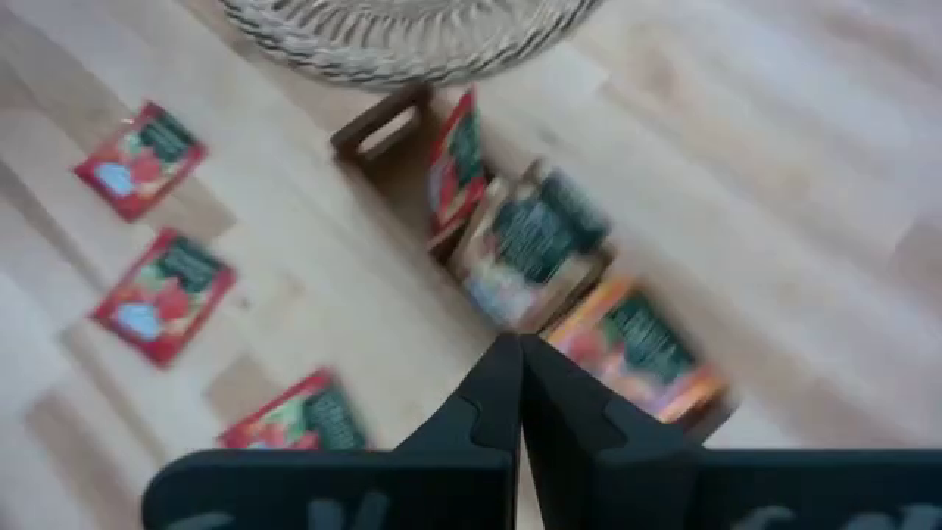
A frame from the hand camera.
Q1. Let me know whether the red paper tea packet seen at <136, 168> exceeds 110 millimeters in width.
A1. No.

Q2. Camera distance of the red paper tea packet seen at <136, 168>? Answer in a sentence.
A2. Relative to the camera, the red paper tea packet seen at <136, 168> sits at a depth of 335 millimeters.

